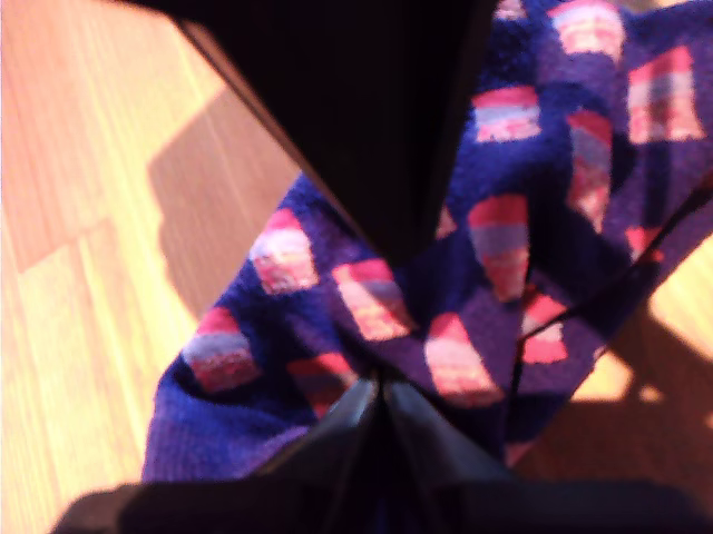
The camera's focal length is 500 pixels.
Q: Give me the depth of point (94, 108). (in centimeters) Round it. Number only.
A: 19
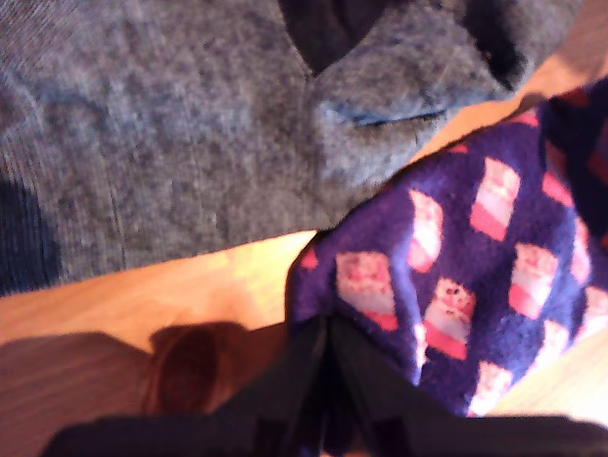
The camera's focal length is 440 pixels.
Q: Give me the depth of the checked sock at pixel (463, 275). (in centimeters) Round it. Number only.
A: 13
